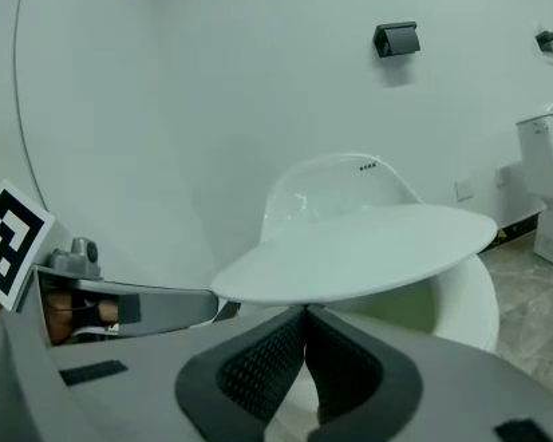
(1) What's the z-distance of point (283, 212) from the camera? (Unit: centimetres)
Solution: 55.7cm.
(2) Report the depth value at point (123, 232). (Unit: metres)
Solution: 0.670m.
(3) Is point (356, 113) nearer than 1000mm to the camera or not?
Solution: Yes.
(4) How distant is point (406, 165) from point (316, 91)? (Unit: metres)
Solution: 0.496m.
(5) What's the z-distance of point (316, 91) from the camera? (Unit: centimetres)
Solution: 73.7cm.
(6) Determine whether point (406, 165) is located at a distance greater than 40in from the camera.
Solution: No.
